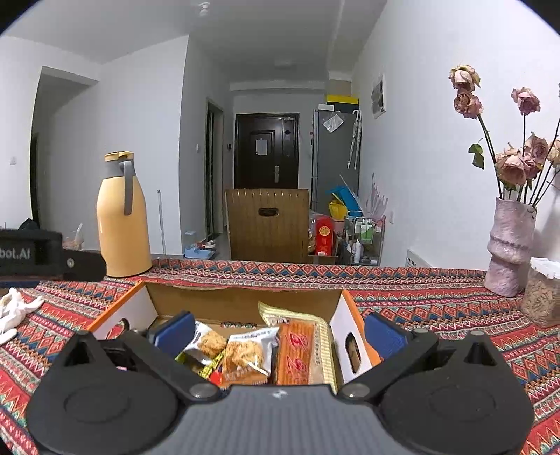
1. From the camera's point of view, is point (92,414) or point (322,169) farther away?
Point (322,169)
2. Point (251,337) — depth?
0.26 m
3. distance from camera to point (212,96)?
3.19 m
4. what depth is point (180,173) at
2.63 m
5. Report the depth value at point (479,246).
0.77 m
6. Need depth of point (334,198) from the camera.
2.82 m
